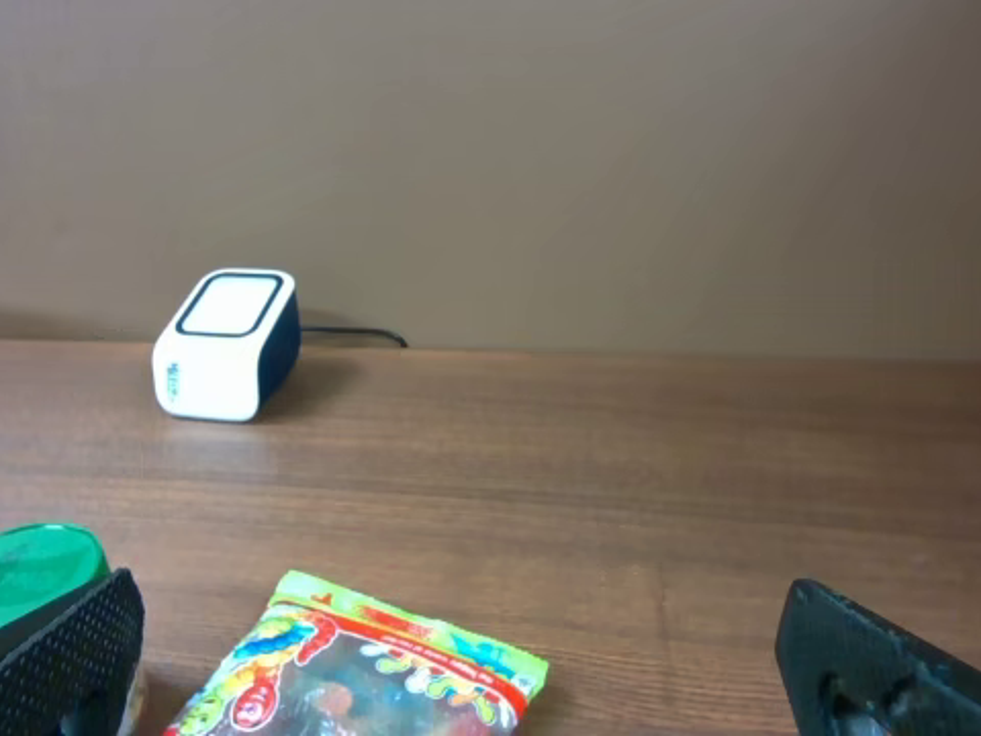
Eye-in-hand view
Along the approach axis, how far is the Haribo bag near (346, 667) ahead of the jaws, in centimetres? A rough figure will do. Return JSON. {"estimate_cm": 12}
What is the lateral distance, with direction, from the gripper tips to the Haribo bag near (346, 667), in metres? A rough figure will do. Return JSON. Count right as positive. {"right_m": -0.05}
